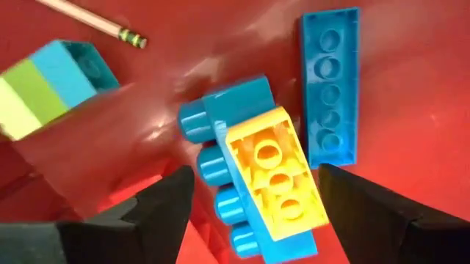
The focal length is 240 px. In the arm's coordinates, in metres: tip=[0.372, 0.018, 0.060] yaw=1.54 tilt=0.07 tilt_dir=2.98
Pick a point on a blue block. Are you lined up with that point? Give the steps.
Blue block: pixel (213, 165)
Spot straight below the gripper: (257, 171)
Error right in the image ~ -0.023 m
Error up in the image ~ -0.005 m (measured parallel to the ground, though from here the point appears above the landing spot)
Image right, in the arm's axes = (cos(yaw), sin(yaw)) = (cos(1.54), sin(1.54)) = (0.031, 1.000)
Image up, in the arm's axes = (-sin(yaw), cos(yaw)) = (-1.000, 0.031)
Move = error right * image right + error up * image up = -0.023 * (0.031, 1.000) + (-0.005) * (-1.000, 0.031) = (0.004, -0.023) m
Goal = tip + move = (0.372, 0.018) + (0.004, -0.023) = (0.376, -0.005) m
Distance to move = sqrt(0.004**2 + (-0.023)**2) = 0.023 m
Lined up (within 0.02 m)? 0.023 >= 0.02, so no
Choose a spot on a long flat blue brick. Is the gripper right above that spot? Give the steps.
Long flat blue brick: pixel (331, 87)
Spot straight below the gripper: (257, 171)
Error right in the image ~ 0.049 m
Error up in the image ~ 0.036 m
Image right, in the arm's axes = (cos(yaw), sin(yaw)) = (cos(1.54), sin(1.54)) = (0.031, 1.000)
Image up, in the arm's axes = (-sin(yaw), cos(yaw)) = (-1.000, 0.031)
Move = error right * image right + error up * image up = 0.049 * (0.031, 1.000) + 0.036 * (-1.000, 0.031) = (-0.034, 0.050) m
Goal = tip + move = (0.372, 0.018) + (-0.034, 0.050) = (0.338, 0.068) m
Distance to move = sqrt((-0.034)**2 + 0.050**2) = 0.060 m
Lined up (within 0.02 m)? 0.060 >= 0.02, so no
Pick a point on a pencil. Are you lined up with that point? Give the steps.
Pencil: pixel (96, 17)
Spot straight below the gripper: (257, 171)
Error right in the image ~ -0.092 m
Error up in the image ~ 0.077 m
Image right, in the arm's axes = (cos(yaw), sin(yaw)) = (cos(1.54), sin(1.54)) = (0.031, 1.000)
Image up, in the arm's axes = (-sin(yaw), cos(yaw)) = (-1.000, 0.031)
Move = error right * image right + error up * image up = -0.092 * (0.031, 1.000) + 0.077 * (-1.000, 0.031) = (-0.080, -0.090) m
Goal = tip + move = (0.372, 0.018) + (-0.080, -0.090) = (0.292, -0.072) m
Distance to move = sqrt((-0.080)**2 + (-0.090)**2) = 0.120 m
Lined up (within 0.02 m)? 0.120 >= 0.02, so no
